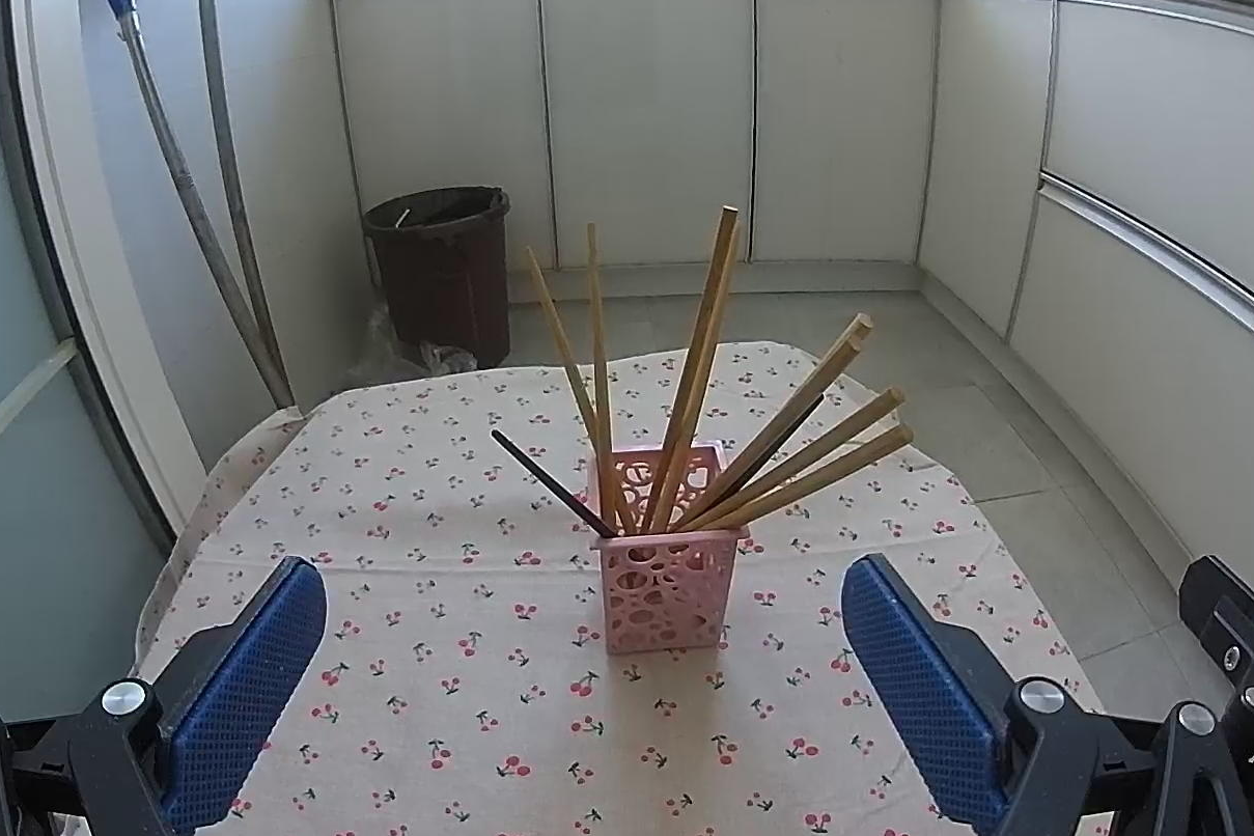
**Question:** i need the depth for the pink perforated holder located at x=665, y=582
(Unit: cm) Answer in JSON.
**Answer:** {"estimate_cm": 31.5}

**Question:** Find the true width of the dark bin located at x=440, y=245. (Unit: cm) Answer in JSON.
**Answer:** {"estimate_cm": 21.5}

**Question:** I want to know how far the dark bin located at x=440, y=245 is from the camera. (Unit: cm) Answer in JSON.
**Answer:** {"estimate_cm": 98.3}

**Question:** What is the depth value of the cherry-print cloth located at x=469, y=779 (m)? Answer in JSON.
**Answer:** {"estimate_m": 0.285}

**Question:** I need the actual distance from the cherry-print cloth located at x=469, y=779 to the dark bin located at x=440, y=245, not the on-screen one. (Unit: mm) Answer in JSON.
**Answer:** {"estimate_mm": 837}

